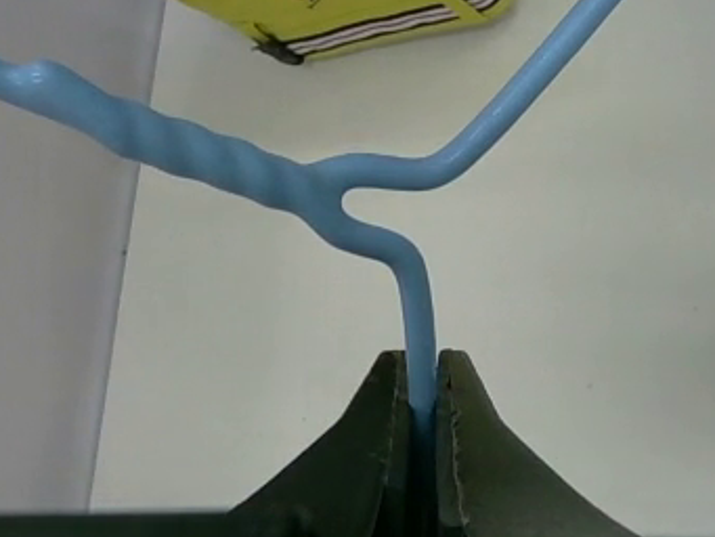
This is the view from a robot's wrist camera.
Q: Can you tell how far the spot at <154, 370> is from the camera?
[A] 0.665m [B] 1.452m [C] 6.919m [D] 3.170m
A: [A]
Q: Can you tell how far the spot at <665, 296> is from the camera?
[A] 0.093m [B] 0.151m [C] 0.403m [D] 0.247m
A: [C]
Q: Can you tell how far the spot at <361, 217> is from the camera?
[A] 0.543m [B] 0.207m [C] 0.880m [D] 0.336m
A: [A]
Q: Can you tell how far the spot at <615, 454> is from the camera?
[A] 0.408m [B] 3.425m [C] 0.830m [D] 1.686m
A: [A]
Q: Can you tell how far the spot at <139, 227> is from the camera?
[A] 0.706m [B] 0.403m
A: [A]
